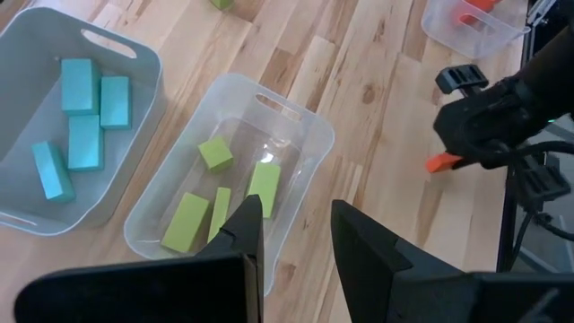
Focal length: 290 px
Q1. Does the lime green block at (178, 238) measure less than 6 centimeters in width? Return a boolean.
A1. True

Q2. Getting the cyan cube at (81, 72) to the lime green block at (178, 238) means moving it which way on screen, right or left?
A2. right

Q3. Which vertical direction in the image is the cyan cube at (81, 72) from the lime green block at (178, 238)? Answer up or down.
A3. up

